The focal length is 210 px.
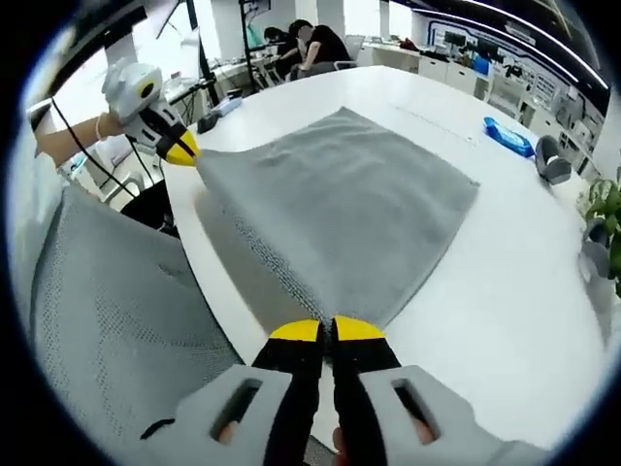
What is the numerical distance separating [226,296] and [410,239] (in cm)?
21.6

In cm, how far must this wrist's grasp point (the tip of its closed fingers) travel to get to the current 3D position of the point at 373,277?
7.8

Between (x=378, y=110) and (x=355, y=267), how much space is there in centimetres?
43.1

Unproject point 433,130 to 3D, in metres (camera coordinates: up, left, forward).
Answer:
(0.219, -0.256, 0.381)

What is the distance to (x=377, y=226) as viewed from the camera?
22.8 cm

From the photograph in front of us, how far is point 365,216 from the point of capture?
238 millimetres

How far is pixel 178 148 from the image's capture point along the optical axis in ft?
0.705

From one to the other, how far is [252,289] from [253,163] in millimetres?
206

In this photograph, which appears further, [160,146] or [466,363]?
[160,146]

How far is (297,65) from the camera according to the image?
1.851 m

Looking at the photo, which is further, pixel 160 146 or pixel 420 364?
pixel 160 146

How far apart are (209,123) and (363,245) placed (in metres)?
0.538

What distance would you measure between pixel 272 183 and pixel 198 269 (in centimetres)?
15.7

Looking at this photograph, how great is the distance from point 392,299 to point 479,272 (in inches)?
4.88

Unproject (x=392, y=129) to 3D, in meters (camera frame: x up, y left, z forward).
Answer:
(0.204, -0.151, 0.381)

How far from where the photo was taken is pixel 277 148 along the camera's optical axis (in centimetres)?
34.6

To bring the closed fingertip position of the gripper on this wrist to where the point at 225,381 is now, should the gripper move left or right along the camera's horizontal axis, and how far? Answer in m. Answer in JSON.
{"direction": "left", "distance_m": 0.043}

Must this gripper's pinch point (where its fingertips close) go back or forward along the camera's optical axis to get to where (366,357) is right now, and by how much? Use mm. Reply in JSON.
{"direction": "back", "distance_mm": 59}

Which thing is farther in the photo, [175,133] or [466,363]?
[175,133]

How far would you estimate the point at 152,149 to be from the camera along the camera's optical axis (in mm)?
189

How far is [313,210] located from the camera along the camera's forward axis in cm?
24.9

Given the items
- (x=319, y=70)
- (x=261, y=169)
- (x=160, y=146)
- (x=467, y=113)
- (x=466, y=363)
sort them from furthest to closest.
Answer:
(x=319, y=70), (x=467, y=113), (x=261, y=169), (x=160, y=146), (x=466, y=363)

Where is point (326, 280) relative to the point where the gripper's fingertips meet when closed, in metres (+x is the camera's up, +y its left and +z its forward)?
(0.003, 0.006, 0.068)

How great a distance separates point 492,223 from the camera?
0.227 meters

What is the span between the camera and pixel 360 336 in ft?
0.283

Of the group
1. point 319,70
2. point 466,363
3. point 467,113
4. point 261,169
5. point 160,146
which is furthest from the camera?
point 319,70

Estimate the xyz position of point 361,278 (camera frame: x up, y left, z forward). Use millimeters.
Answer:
(-51, -40, 195)
